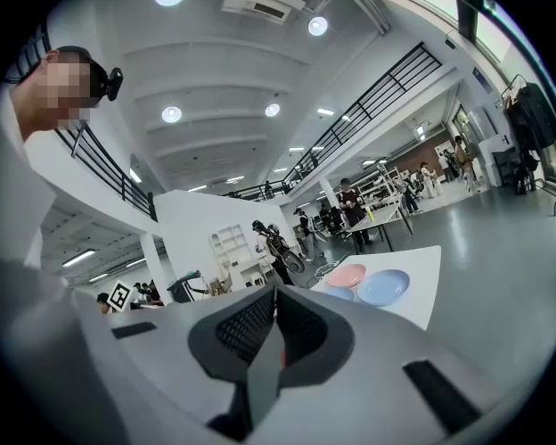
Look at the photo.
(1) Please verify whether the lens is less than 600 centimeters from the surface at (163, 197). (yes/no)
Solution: Yes.
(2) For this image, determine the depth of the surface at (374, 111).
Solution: Around 266 centimeters.
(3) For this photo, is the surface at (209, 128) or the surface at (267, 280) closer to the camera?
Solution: The surface at (267, 280).
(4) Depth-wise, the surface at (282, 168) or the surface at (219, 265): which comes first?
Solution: The surface at (219, 265).
